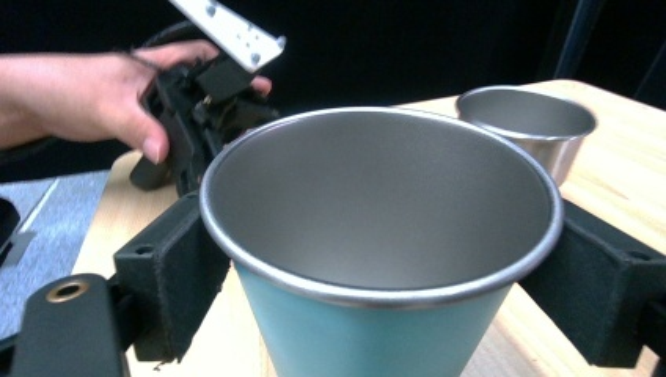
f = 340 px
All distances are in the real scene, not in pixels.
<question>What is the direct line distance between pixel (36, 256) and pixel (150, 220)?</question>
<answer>114.6 cm</answer>
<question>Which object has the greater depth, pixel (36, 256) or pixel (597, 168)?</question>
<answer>pixel (36, 256)</answer>
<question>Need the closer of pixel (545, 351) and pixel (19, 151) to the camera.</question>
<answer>pixel (545, 351)</answer>
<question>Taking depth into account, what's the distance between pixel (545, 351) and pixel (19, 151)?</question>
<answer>37.0 cm</answer>
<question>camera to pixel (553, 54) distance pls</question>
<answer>120.2 cm</answer>
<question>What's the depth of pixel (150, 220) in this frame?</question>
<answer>26.4 cm</answer>
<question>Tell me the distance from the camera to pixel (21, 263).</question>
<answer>104.6 cm</answer>
